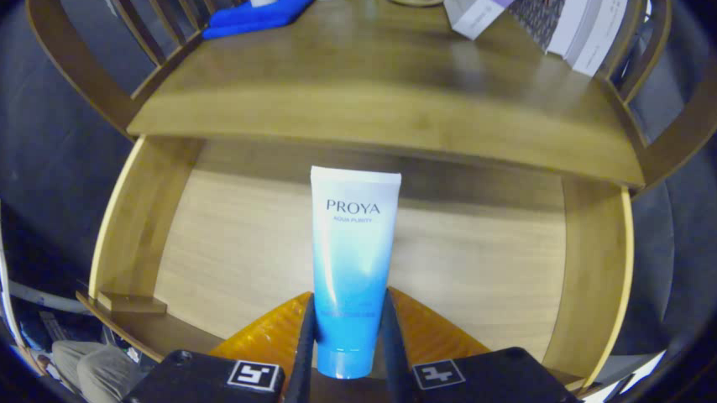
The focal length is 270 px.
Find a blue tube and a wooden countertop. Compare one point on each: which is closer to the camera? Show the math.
Blue tube: at (352, 267), depth: about 11.5 cm
Wooden countertop: at (379, 65), depth: about 22.0 cm
Depths: 11.5 < 22.0
Answer: blue tube
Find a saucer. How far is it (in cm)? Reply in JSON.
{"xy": [412, 2], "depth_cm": 27.7}
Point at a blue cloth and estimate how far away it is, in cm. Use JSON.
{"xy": [257, 13], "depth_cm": 27.5}
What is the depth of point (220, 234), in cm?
27.5
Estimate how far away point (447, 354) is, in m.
0.07
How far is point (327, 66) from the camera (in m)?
0.23
